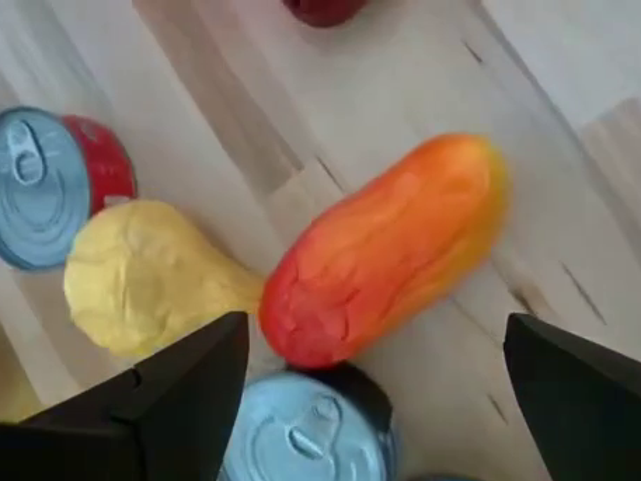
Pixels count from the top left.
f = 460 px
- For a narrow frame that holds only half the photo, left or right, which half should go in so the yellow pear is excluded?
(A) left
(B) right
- B
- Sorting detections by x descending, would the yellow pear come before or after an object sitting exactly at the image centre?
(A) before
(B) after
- B
